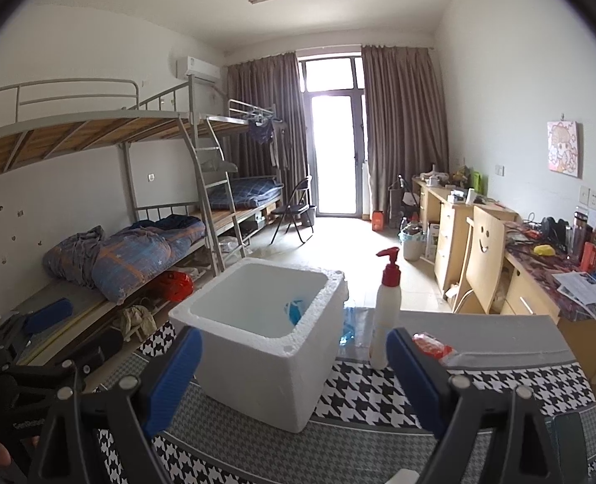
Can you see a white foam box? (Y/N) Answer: Y
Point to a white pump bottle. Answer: (387,310)
